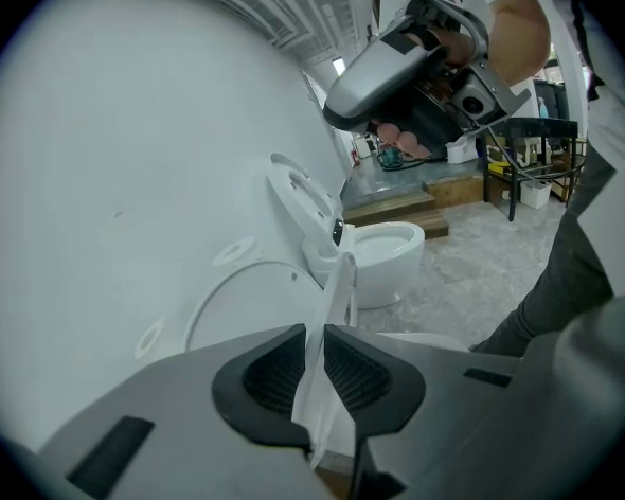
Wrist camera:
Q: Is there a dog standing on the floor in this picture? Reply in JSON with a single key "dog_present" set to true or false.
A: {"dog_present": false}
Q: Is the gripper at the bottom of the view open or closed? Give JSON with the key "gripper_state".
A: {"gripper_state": "closed"}
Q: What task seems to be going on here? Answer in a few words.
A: Moving a toilet seat or lid
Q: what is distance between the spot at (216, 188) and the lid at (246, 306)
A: 49.0 cm
